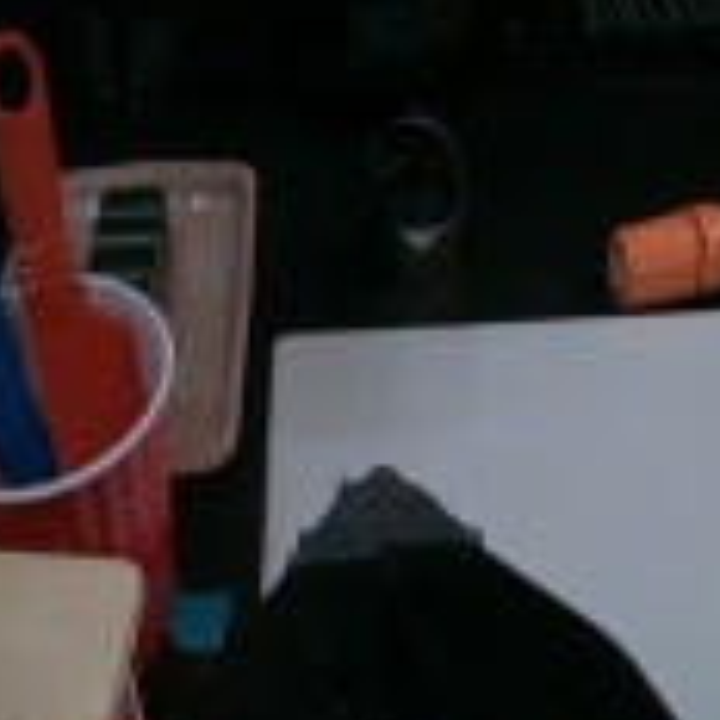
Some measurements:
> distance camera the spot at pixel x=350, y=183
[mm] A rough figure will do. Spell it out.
Six hundred eight millimetres.
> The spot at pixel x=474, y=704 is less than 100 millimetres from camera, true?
Yes.
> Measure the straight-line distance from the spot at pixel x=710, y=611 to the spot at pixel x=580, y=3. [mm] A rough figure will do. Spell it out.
Four hundred twenty-five millimetres.
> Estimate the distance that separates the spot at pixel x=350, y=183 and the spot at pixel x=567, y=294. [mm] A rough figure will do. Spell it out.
One hundred fifty-two millimetres.
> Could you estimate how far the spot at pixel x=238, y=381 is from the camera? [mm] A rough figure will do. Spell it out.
Four hundred ninety-three millimetres.
